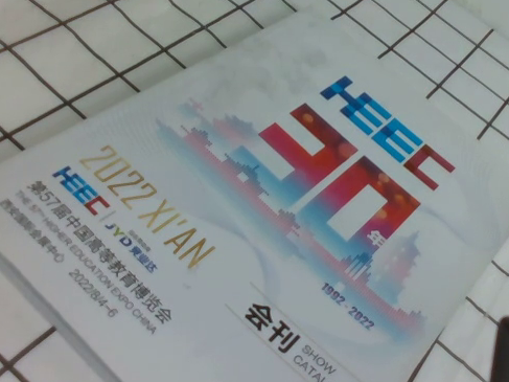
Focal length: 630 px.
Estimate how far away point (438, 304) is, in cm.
36.2
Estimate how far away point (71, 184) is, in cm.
32.0
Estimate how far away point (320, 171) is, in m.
0.386
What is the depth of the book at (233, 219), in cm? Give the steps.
True span ~ 21.8 cm
Edges: (99, 114), (417, 363)
Span in pixels = sqrt((417 - 99)**2 + (363 - 114)**2) = 404 px
Depth = focal length * true span / span in pixels = 630 * 21.8 / 404 = 34.0 cm
